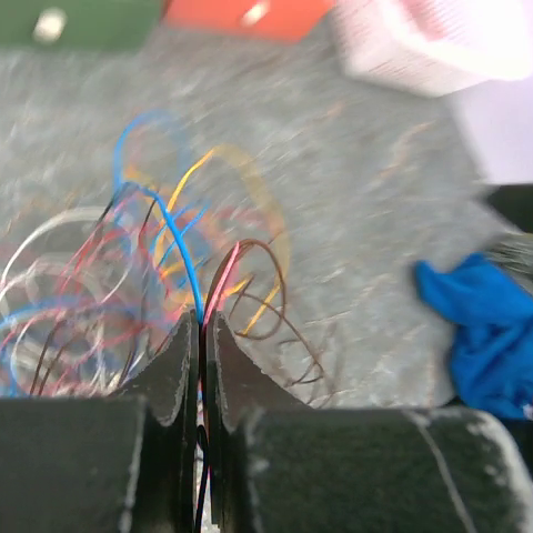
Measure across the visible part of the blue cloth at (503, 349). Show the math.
Physical size ≈ 18.9 cm
Edge pixels: (467, 256), (525, 404)
Size in the image = sqrt((525 - 467)^2 + (404 - 256)^2) = 159 px
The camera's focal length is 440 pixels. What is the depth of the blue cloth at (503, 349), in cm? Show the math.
Distance = focal length * physical size / size in the image = 440 * 18.9 / 159 = 52.3 cm
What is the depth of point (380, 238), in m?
0.51
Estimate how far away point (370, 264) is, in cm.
48.9
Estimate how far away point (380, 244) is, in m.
0.51
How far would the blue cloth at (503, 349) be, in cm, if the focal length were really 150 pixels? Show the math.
Distance = focal length * physical size / size in the image = 150 * 18.9 / 159 = 17.8 cm
